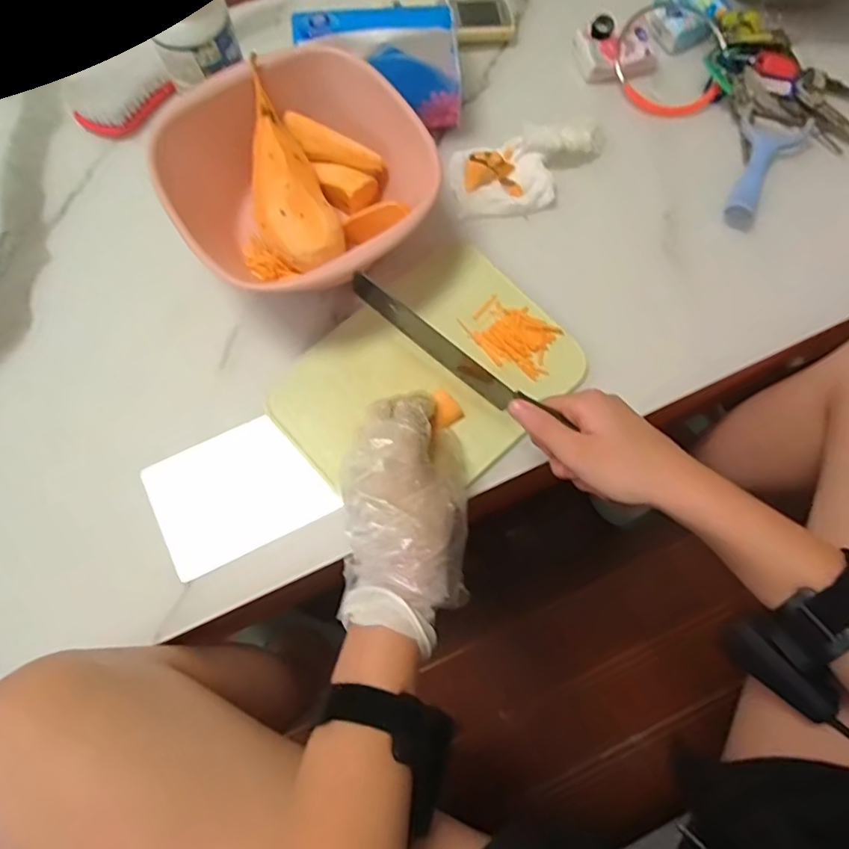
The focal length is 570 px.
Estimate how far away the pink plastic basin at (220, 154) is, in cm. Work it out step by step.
Edge pixels: (185, 243), (399, 93)
Physical span ≈ 22.8 cm
Apparent span = √((399 - 185)² + (243 - 93)²) = 261 px
Depth = focal length × physical span / apparent span = 570 × 22.8 / 261 = 49.8 cm
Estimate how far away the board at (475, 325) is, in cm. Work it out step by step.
Edge pixels: (320, 476), (527, 295)
Physical span ≈ 24.5 cm
Apparent span = √((527 - 320)² + (476 - 295)²) = 275 px
Depth = focal length × physical span / apparent span = 570 × 24.5 / 275 = 50.8 cm
